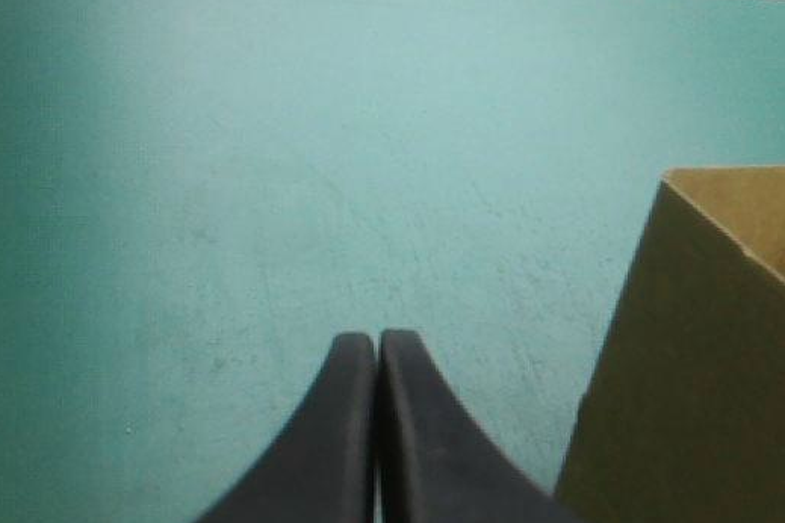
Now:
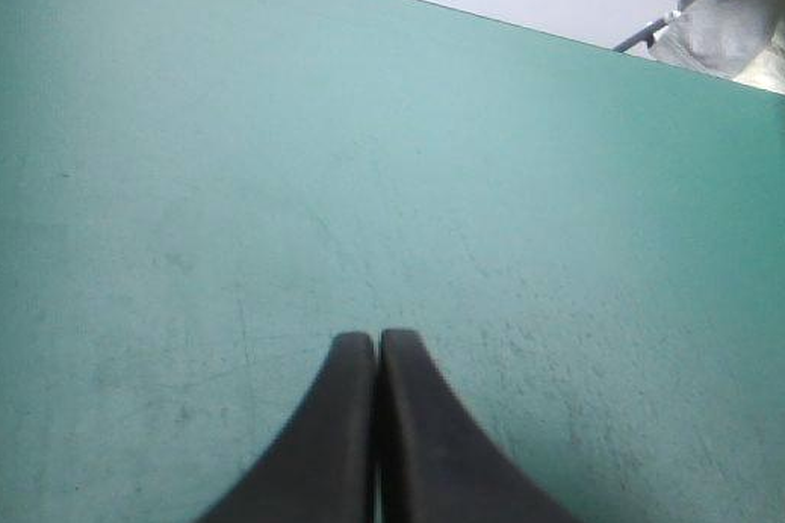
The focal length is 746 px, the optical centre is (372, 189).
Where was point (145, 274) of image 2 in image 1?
[174, 249]
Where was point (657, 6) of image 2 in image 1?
out of view
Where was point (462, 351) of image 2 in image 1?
[478, 286]
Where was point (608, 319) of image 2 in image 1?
[629, 243]
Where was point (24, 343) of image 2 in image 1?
[73, 318]
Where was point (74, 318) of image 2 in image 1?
[114, 292]
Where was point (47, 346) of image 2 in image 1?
[92, 318]
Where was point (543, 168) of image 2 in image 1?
[555, 110]
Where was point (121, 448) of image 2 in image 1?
[164, 396]
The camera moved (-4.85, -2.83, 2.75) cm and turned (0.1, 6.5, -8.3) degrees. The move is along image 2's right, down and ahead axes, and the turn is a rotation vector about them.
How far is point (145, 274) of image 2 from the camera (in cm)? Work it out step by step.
Match in image 1: (174, 249)
Lens distortion: small
With the camera's turn undone = (174, 249) rotated by (-0.1, -6.5, 8.3) degrees = (73, 216)
Shift in x = 73 - 145 = -72 px
Pixels from centre = 73 - 372 = -299 px
Depth = (focal length * move right - pixels from centre * move ahead) / shift = (746 * (-4.85) - (-299) * 2.75) / (-72) = (-3618.1 - (-822.25)) / (-72) = -2795.85 / (-72) = 38.8 cm
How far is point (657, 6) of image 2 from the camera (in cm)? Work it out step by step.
Match in image 1: out of view, so can't triangulate
Depth ≈ 251.7 cm
